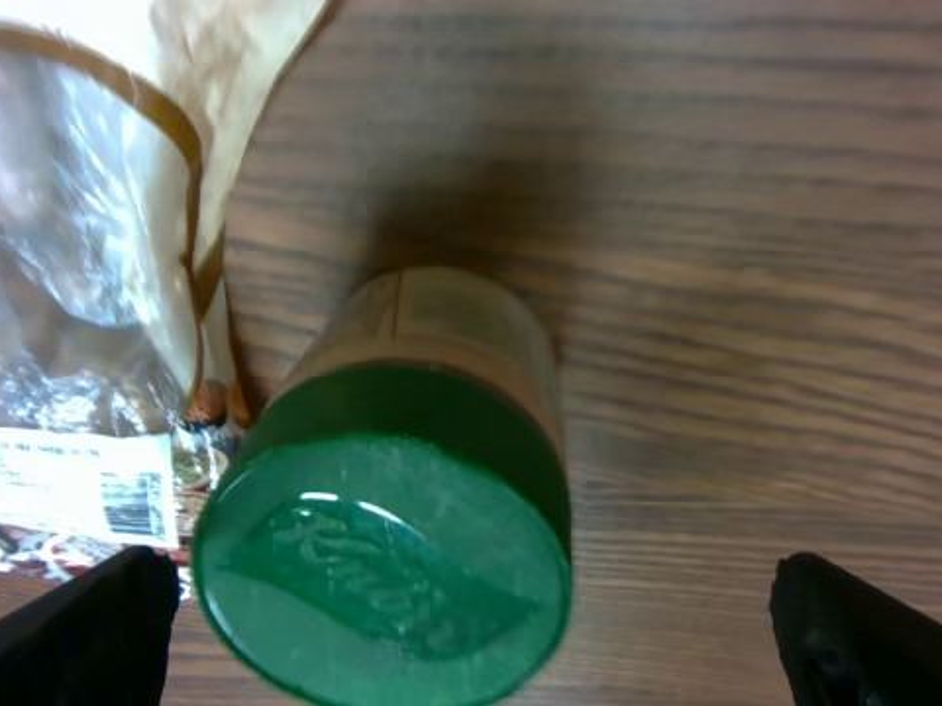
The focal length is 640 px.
**what's the forward distance to the small barcode @ column 132, row 497 from the fingertips along the gripper's axis
Report lengths in centimeters. Digits only.**
6.4

**How much must you move, and which ways, to put your fingers on the packet @ column 63, row 114 in centimeters?**
8.9 left / 6.1 up / 6.8 forward

